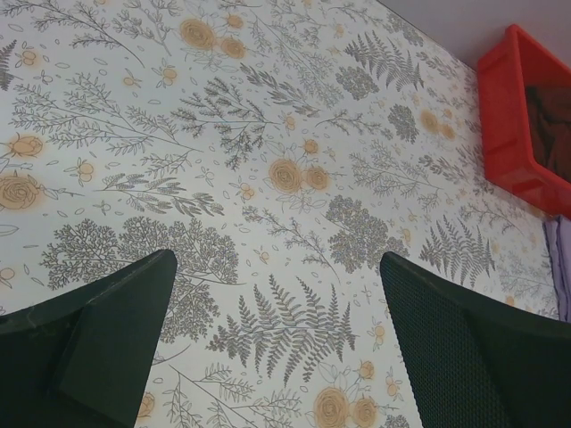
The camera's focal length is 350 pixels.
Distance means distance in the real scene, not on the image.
spatial distance the point at <457, 129> to the point at <467, 279>: 24 centimeters
depth offset the point at <74, 261> relative to the point at <141, 341>: 15 centimeters
the point at <446, 24>-the point at <467, 279> closer to camera: the point at <467, 279>
closer to viewer the point at <457, 129> vs the point at <234, 109>: the point at <234, 109>
the point at <227, 79> depth from viewpoint: 38 centimeters
est. distance the point at <141, 341> to the point at <446, 24>: 70 centimeters
